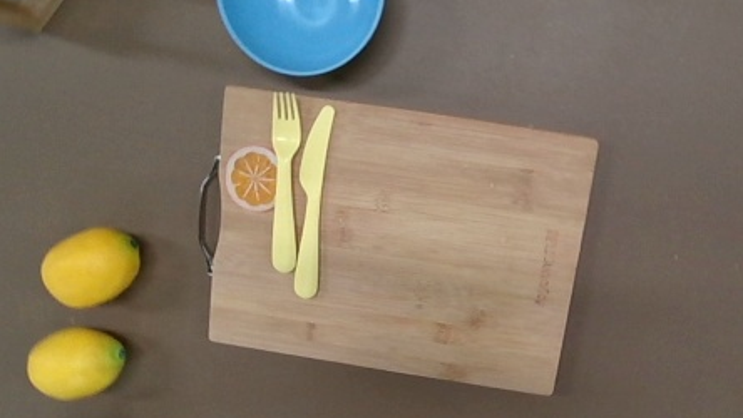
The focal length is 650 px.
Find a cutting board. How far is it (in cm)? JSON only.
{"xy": [450, 221], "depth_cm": 57.5}
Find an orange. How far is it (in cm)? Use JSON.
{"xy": [250, 169], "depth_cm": 57.3}
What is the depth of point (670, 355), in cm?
60.2
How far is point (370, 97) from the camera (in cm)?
57.2
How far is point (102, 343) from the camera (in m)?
0.595
